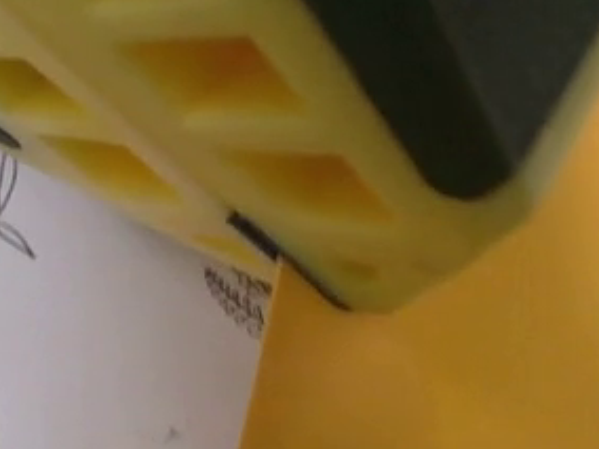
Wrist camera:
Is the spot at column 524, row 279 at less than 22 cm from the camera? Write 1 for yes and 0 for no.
1
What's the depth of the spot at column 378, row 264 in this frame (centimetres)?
Depth: 6.5 cm.
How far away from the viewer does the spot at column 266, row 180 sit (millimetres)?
That's 59 mm.
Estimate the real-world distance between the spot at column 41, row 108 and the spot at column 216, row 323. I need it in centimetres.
roughly 5.6 cm
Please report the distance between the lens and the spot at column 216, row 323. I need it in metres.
0.113 m from the camera.
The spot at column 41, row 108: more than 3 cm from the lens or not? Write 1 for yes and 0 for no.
1
